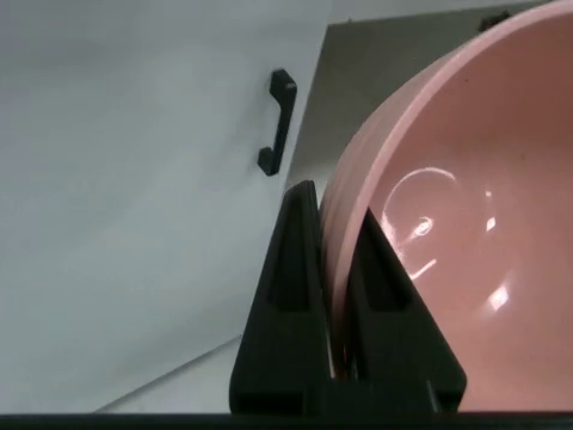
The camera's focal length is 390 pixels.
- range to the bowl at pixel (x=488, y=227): 165 millimeters
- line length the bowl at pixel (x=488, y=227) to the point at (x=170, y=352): 587 millimeters
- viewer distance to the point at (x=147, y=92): 270 millimeters
